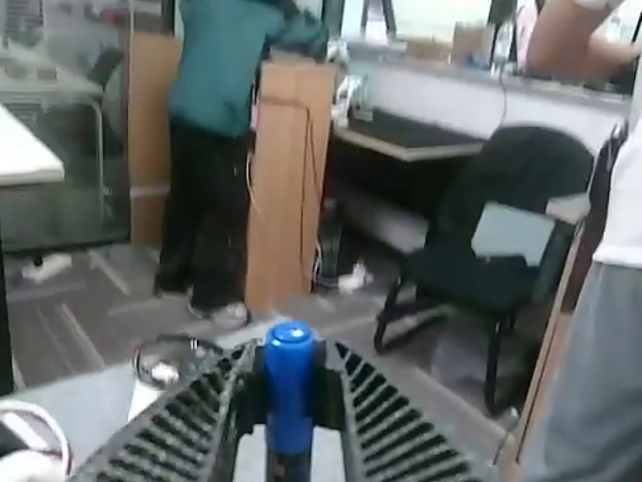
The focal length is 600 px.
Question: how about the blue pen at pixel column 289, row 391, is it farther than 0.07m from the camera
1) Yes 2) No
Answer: 1) Yes

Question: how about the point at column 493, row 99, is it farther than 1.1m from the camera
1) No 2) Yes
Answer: 2) Yes

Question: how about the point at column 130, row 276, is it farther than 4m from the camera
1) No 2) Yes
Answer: 1) No

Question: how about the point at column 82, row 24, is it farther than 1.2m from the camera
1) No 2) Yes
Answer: 2) Yes

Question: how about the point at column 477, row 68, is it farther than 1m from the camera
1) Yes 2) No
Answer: 1) Yes

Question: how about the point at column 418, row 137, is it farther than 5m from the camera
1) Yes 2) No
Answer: 2) No

